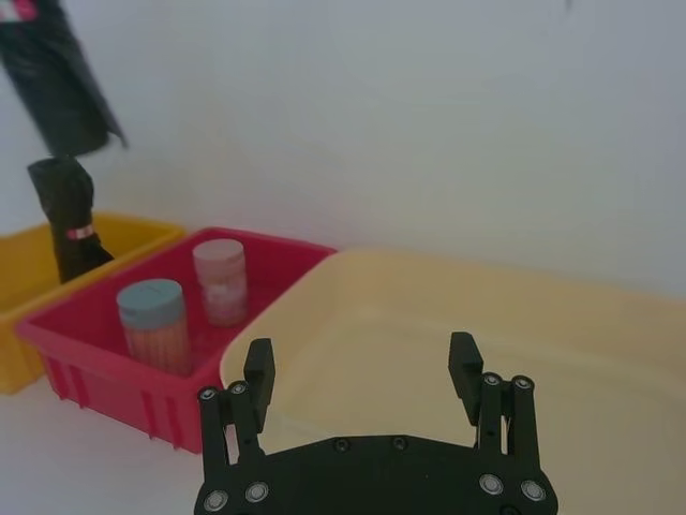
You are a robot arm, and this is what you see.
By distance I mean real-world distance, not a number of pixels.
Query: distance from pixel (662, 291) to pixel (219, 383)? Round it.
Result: About 40 centimeters.
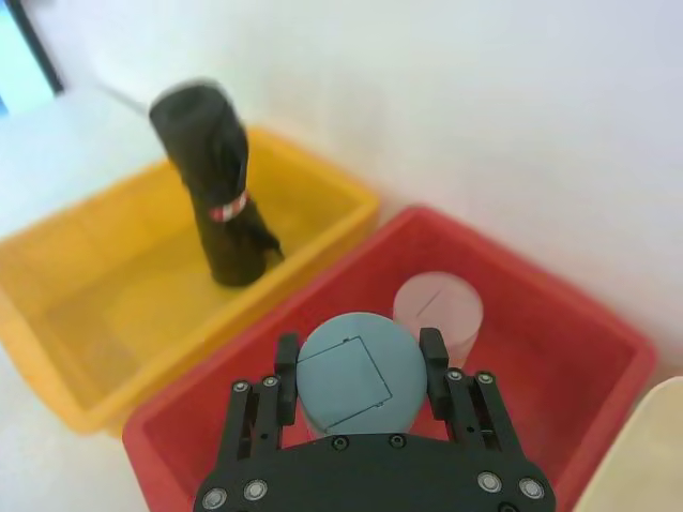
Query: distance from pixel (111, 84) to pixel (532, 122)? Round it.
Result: About 57 centimeters.
